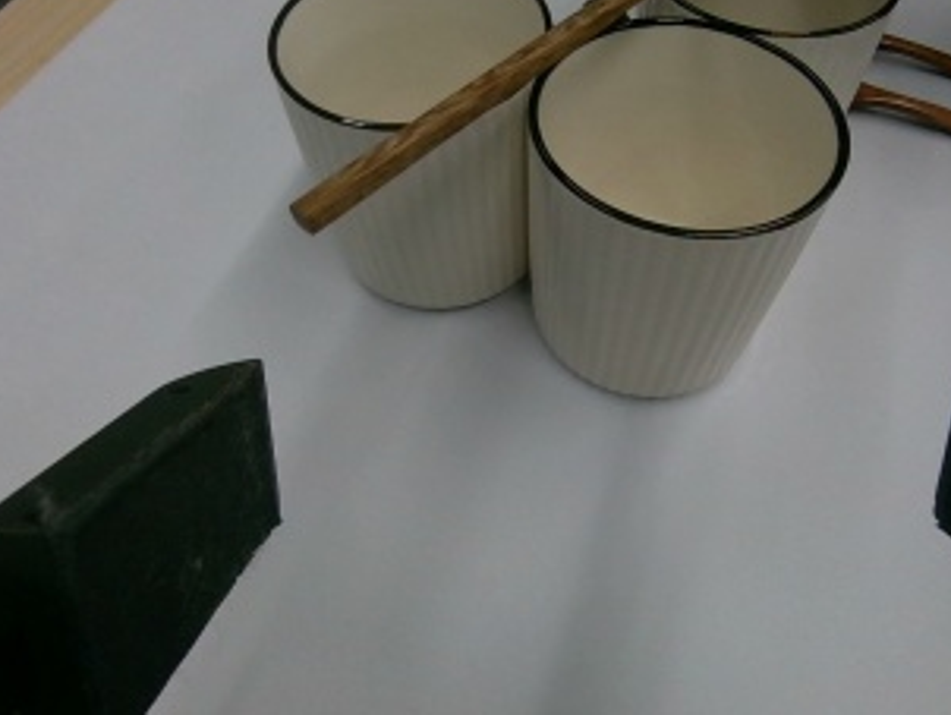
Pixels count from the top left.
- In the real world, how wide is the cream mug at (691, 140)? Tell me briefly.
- 8.2 cm
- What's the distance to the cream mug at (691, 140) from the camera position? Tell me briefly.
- The cream mug at (691, 140) sits about 24.2 cm away.
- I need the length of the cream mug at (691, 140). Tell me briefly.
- About 11.8 cm, I think.
